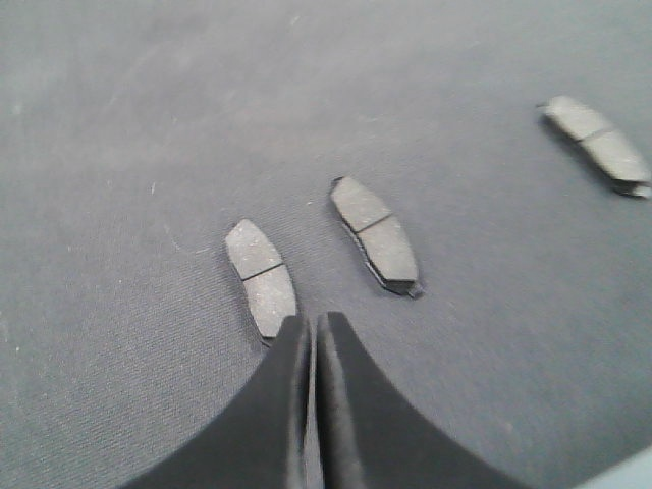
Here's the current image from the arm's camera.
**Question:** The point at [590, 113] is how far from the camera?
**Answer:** 42.9 cm.

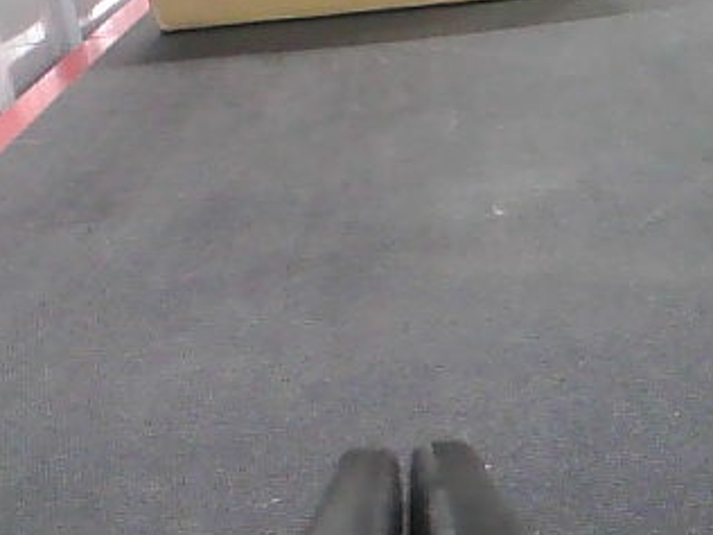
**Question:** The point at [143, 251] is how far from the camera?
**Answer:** 65.5 cm.

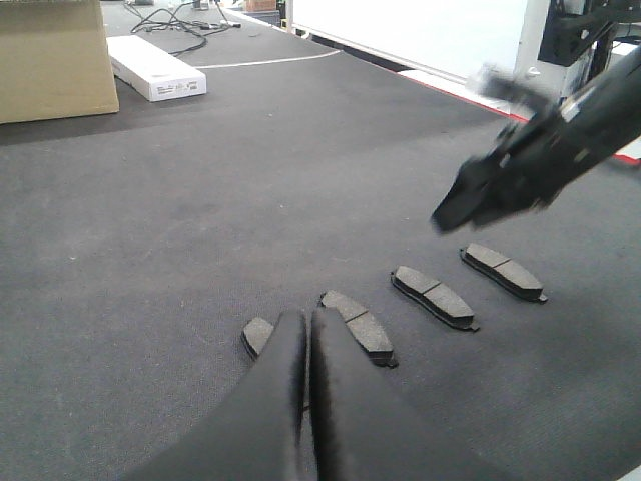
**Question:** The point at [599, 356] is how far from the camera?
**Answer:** 47.4 cm.

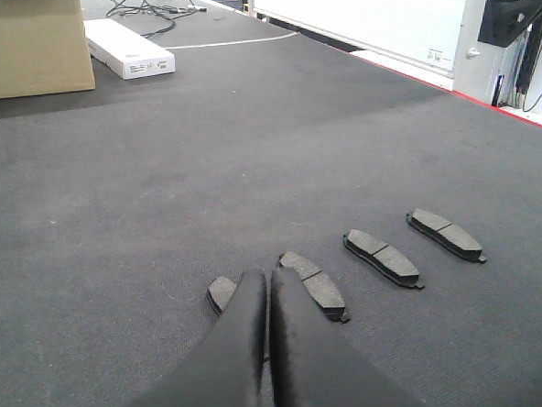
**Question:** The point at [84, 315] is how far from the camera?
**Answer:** 46.3 cm.

